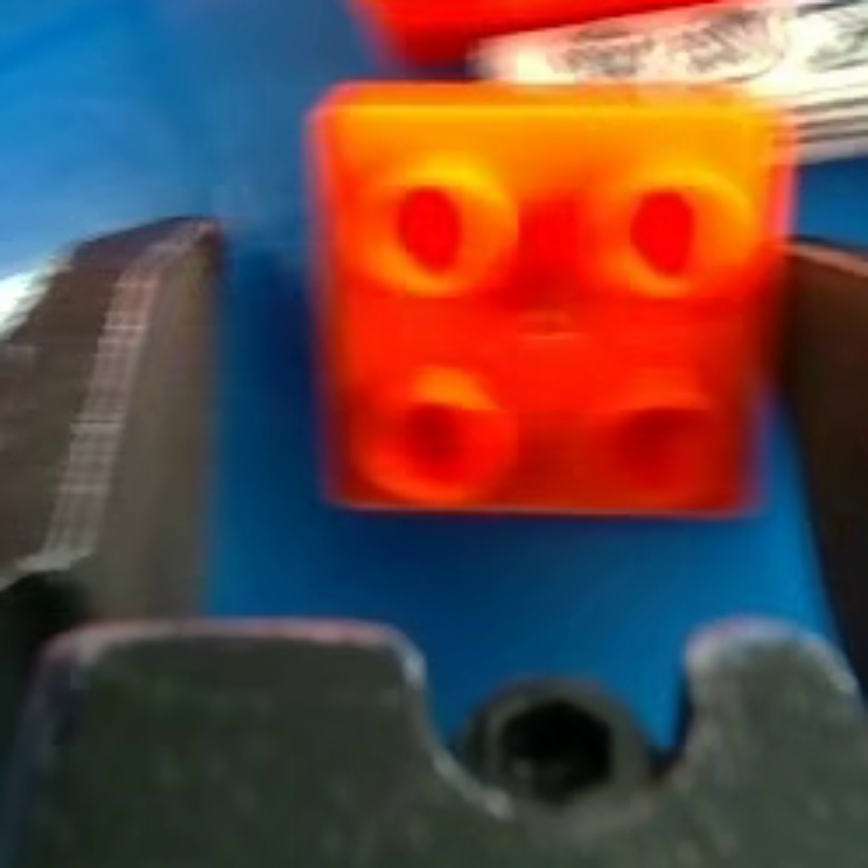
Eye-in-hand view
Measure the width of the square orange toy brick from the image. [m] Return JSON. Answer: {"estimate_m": 0.032}
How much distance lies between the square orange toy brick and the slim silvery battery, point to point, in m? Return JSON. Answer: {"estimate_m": 0.028}
